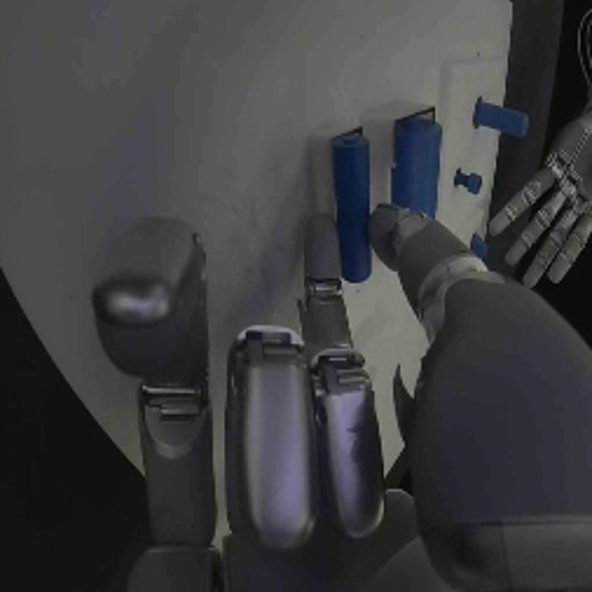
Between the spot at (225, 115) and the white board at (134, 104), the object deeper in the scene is the spot at (225, 115).
